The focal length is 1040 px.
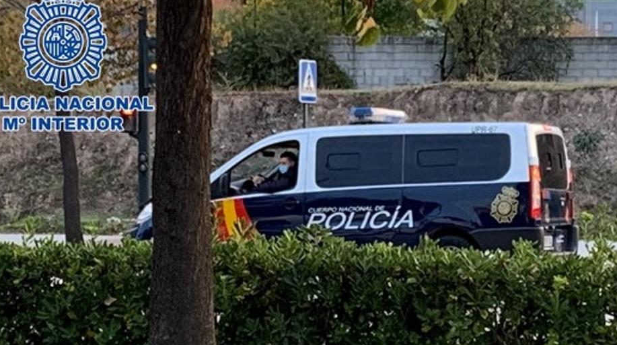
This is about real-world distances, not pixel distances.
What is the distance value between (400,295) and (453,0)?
142 centimetres

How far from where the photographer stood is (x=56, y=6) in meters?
17.4

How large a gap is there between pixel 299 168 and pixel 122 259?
846 cm

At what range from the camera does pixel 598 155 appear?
22.7 m

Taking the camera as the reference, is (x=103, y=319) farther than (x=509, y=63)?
No

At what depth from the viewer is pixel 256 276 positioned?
5.18 metres

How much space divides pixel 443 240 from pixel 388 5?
2025 cm

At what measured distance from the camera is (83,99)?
2147 centimetres

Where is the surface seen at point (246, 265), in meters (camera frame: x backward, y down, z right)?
(-5.21, 0.46, -0.31)

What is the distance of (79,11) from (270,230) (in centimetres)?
609

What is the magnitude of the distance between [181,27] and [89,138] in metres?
22.3

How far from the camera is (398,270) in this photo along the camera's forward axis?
16.4 ft

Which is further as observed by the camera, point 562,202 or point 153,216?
point 562,202

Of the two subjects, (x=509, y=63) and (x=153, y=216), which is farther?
(x=509, y=63)

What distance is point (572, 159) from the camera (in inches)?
895

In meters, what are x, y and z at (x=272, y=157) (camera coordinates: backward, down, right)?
(-14.38, -0.21, -0.49)

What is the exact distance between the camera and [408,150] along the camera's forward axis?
44.3 feet

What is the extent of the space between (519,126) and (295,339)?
8.80 meters

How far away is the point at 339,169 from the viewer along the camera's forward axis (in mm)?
13659

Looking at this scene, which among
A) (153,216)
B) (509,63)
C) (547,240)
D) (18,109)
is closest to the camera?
(153,216)

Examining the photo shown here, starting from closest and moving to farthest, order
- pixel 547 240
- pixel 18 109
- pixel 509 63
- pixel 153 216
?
pixel 153 216 < pixel 547 240 < pixel 18 109 < pixel 509 63

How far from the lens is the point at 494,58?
28.4 meters

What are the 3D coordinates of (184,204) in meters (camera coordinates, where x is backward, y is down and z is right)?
(-4.48, 0.14, -0.53)
